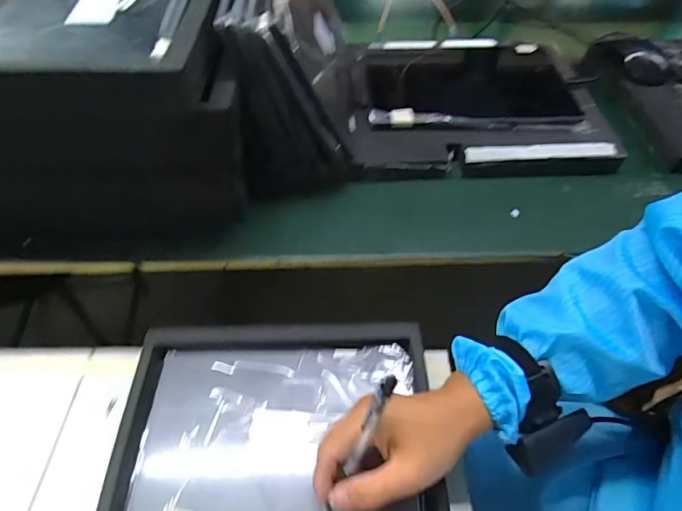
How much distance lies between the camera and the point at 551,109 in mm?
562

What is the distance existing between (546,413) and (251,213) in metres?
0.334

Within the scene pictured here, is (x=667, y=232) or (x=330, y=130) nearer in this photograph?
(x=667, y=232)

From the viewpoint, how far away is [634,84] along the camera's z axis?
0.601m

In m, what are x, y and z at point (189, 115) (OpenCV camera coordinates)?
(-0.120, -0.112, 0.377)

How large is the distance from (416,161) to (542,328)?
0.226 m

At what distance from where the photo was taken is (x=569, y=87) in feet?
1.937

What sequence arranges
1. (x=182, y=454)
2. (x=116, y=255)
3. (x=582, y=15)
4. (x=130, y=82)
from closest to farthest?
(x=130, y=82), (x=182, y=454), (x=116, y=255), (x=582, y=15)

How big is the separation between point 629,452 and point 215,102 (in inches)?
20.37

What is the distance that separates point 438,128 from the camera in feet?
1.776

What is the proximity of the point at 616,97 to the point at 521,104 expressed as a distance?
5.02 inches

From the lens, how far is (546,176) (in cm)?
53.5

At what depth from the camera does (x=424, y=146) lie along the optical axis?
52.9 cm

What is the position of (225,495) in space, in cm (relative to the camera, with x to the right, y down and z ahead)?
(-10.5, 21.9, 43.1)

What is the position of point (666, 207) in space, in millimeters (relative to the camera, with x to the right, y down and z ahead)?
(258, -38, 376)

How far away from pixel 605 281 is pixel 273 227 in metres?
0.319

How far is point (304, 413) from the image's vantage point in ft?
1.579

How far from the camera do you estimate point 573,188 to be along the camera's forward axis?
0.529m

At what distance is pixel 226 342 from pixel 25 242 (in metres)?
0.224

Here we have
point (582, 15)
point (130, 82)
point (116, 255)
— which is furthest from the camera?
point (582, 15)

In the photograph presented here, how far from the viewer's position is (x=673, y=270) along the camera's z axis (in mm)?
371

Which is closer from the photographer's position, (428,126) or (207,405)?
(207,405)

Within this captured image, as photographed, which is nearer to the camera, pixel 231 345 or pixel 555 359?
pixel 555 359
